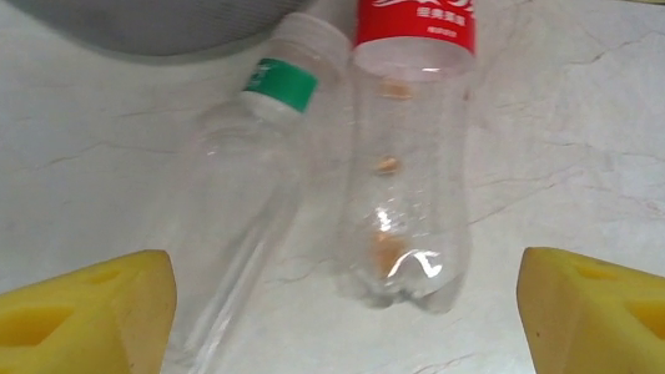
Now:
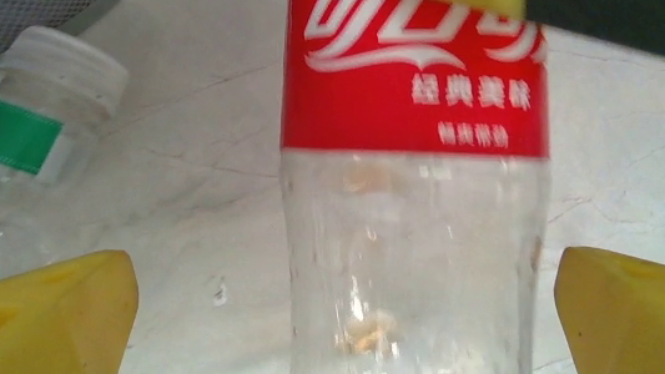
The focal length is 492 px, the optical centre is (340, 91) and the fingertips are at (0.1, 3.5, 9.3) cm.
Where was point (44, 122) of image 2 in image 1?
[307, 76]
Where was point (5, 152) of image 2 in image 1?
[286, 94]
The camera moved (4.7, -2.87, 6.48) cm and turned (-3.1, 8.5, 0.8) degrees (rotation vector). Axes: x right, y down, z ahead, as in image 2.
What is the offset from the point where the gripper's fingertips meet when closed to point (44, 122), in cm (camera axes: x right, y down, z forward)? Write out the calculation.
Same point in image 1: (307, 76)
Lens distortion: small
Without the rotation = (307, 76) rotated by (3.1, -8.5, -0.8) degrees = (232, 50)
Disparity in x = 232 - 44 = 188 px
Pixels from centre = 232 - 340 = -108 px
Depth = (focal length × move right - pixels from centre × move ahead) / disparity = (492 × 4.7 - (-108) × 6.48) / 188 = (2312.4 - (-699.84)) / 188 = 3012.24 / 188 = 16.0 cm
Right of the camera ≈ -9.8 cm
Down from the camera ≈ 1.0 cm
From the fingertips = (right, down, depth) - fingertips = (-9.8, 1.0, 16.0) - (0.1, 3.5, 9.3) = (-9.9, -2.5, 6.7) cm
Between the fingers? no
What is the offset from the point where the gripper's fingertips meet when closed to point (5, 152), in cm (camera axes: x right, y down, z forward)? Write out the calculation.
Same point in image 1: (286, 94)
Lens distortion: small
Without the rotation = (286, 94) rotated by (3.1, -8.5, -0.8) degrees = (210, 68)
Disparity in x = 210 - 5 = 205 px
Pixels from centre = 210 - 340 = -130 px
Depth = (focal length × move right - pixels from centre × move ahead) / disparity = (492 × 4.7 - (-130) × 6.48) / 205 = (2312.4 - (-842.4)) / 205 = 3154.8 / 205 = 15.4 cm
Right of the camera ≈ -10.7 cm
Down from the camera ≈ 1.9 cm
From the fingertips = (right, down, depth) - fingertips = (-10.7, 1.9, 15.4) - (0.1, 3.5, 9.3) = (-10.8, -1.6, 6.1) cm
Between the fingers? no
